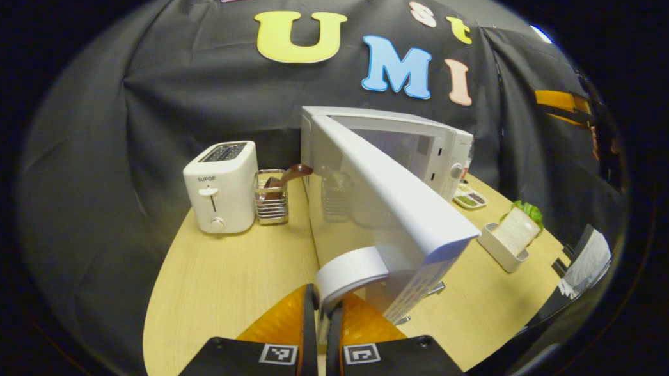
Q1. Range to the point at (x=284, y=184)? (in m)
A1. 0.417 meters

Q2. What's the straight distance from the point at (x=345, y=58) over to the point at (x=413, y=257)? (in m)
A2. 0.815 meters

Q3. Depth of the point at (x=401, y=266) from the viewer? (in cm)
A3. 9.3 centimeters

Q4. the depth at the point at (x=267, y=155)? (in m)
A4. 0.679 meters

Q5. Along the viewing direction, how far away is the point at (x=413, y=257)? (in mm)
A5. 85 millimeters

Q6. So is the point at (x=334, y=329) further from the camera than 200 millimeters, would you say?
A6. No

